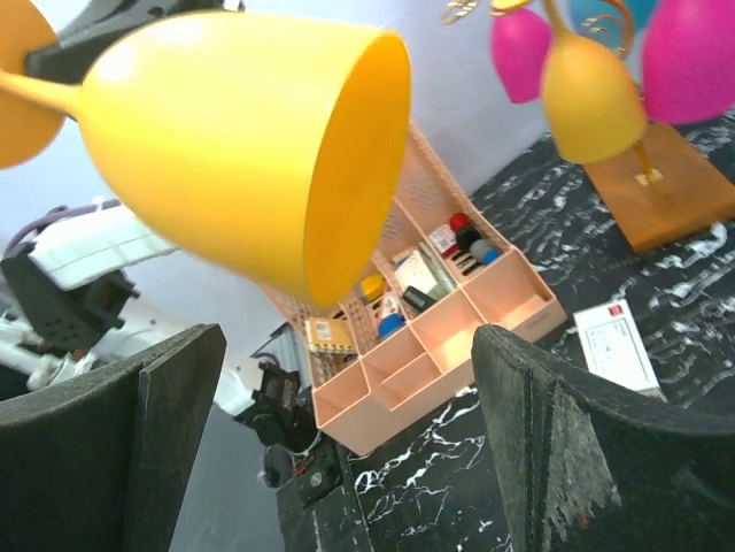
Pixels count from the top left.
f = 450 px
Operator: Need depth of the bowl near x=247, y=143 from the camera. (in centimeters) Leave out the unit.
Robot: 11.0
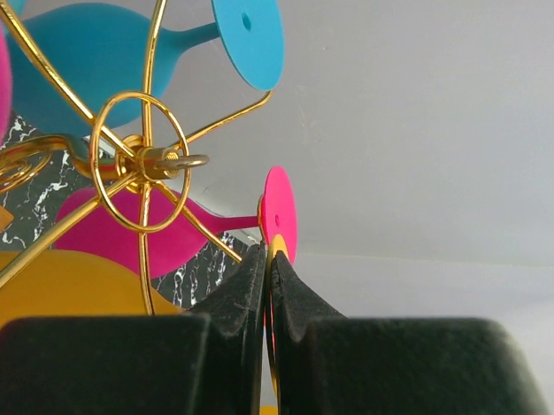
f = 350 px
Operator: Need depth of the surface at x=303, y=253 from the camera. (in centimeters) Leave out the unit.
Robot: 104.3
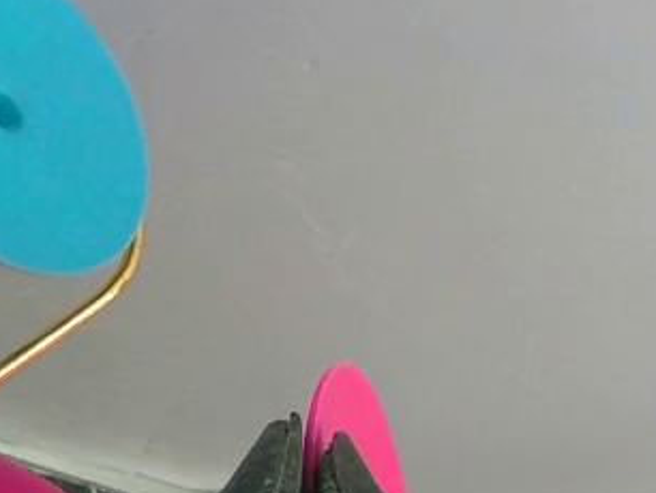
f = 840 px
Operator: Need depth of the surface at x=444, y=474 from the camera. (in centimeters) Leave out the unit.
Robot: 78.8
